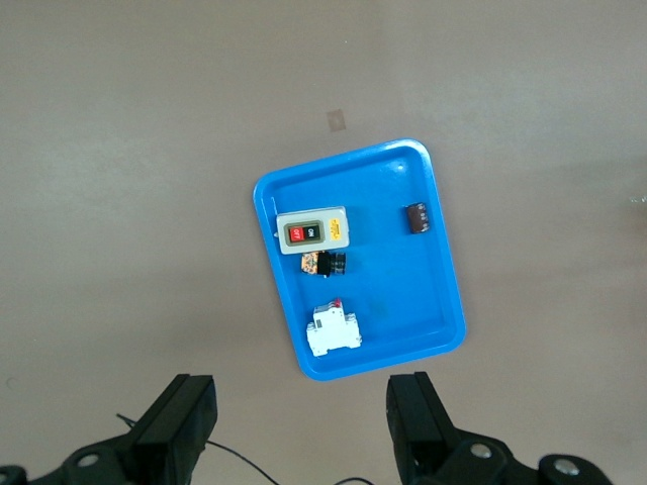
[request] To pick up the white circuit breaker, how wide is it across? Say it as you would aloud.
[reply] eight centimetres
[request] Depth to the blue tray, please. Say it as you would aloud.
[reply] sixty-two centimetres
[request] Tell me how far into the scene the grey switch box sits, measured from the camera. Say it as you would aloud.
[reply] fifty-six centimetres
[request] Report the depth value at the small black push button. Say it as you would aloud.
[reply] fifty-eight centimetres
